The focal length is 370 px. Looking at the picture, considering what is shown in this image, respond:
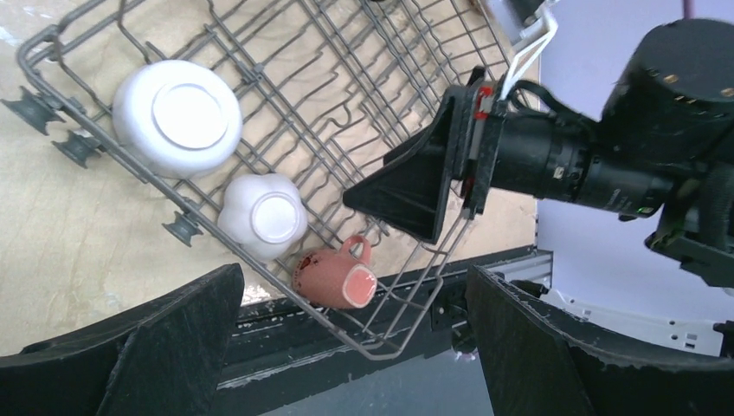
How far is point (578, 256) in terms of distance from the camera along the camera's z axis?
2.607 ft

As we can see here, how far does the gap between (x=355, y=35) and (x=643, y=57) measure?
380mm

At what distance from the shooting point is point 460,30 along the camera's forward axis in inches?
24.23

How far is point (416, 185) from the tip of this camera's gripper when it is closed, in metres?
0.115

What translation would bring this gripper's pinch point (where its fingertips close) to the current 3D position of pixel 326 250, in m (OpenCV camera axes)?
(-0.046, 0.024, 0.294)

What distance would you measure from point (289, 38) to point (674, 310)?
78.5 centimetres

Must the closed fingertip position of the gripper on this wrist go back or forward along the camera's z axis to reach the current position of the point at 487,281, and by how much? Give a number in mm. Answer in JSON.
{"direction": "back", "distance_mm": 27}

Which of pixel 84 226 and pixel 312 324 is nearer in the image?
pixel 84 226

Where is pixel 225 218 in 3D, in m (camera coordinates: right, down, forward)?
(-0.149, 0.009, 0.380)

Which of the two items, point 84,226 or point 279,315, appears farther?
point 279,315

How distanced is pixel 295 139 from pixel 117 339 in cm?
38.6

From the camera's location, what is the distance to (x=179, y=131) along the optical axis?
1.028 feet

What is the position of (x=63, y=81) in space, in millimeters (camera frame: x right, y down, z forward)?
(-260, -108, 312)

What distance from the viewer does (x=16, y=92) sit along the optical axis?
0.295m

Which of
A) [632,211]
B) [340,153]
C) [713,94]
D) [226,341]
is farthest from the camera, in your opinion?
[340,153]

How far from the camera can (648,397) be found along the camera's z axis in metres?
0.052

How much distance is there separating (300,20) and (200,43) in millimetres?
126

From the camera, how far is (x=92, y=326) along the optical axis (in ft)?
0.280

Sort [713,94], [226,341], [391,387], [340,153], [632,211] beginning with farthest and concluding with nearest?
1. [391,387]
2. [340,153]
3. [632,211]
4. [713,94]
5. [226,341]

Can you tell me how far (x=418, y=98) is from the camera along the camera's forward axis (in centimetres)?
55.9

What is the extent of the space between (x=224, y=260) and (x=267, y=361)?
0.133 meters

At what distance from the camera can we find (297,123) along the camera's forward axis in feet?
1.464

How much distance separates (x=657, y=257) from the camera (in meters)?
0.685

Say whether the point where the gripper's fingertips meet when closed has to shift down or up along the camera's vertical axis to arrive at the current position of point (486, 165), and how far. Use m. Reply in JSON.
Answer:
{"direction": "up", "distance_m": 0.053}

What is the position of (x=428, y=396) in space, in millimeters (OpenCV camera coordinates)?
(93, 306, 609)

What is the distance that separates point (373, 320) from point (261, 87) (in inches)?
13.29

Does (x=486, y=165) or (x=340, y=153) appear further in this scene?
(x=340, y=153)
